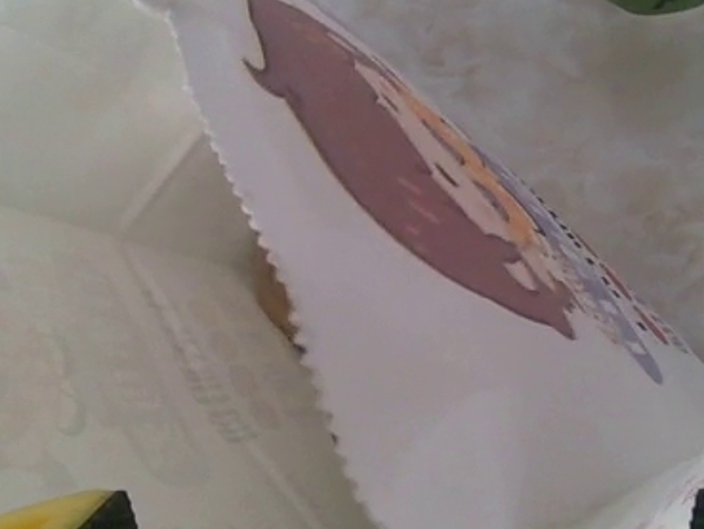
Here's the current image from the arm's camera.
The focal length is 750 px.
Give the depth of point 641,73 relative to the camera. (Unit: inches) 13.1 in
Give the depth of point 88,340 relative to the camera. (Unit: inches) 9.4 in
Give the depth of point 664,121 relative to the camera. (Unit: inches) 12.8 in
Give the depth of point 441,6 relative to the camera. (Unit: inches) 15.1 in
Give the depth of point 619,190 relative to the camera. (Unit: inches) 13.0 in
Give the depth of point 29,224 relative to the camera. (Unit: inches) 10.2 in
